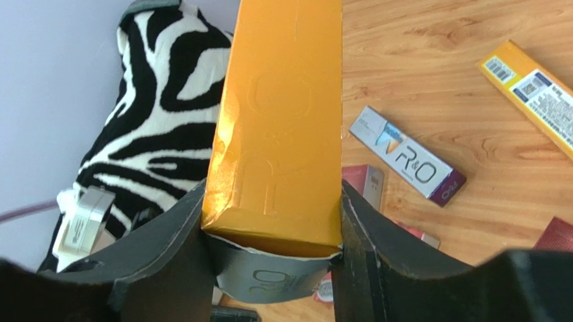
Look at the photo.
From the viewpoint of this photo, the spot at pixel <391, 292> is 6.9 centimetres away.
The spot at pixel <543, 140> is at a depth of 47.1 centimetres.
Of the spot at pixel <36, 53> and the spot at pixel <520, 102>, the camera is closer to the spot at pixel <520, 102>.
From the spot at pixel <520, 102> to the spot at pixel <498, 168> it is 8.2 centimetres.
In this image, the depth of the spot at pixel <387, 319> is roughly 7.3 centimetres.
